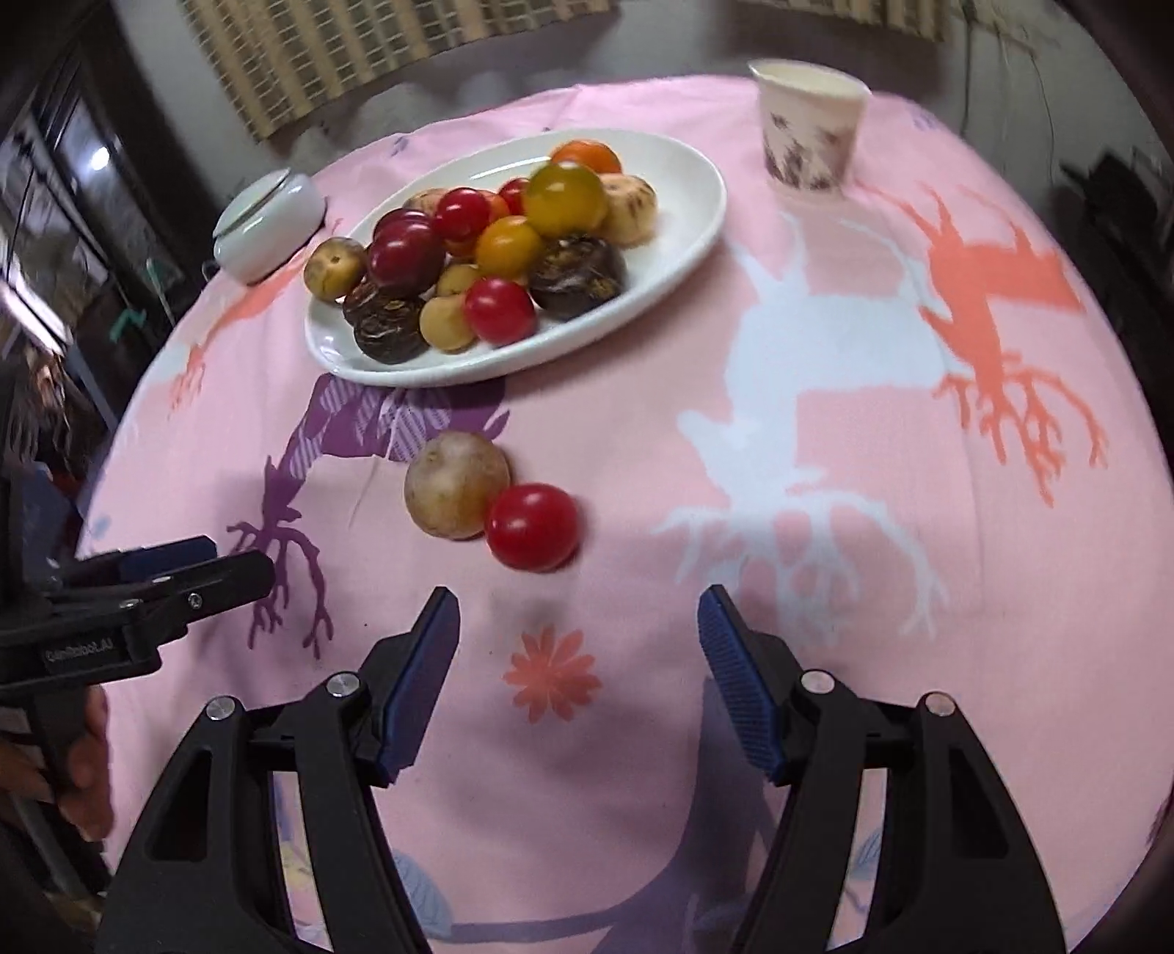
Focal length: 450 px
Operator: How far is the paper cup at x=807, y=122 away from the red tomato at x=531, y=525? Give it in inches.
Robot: 10.1
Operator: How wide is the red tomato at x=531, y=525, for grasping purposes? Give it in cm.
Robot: 3.4
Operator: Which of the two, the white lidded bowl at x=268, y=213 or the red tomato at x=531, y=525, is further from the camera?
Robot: white lidded bowl
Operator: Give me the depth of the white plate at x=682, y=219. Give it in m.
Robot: 0.216
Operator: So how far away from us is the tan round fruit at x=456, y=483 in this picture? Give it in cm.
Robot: 15.3
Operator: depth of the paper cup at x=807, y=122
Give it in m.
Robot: 0.166
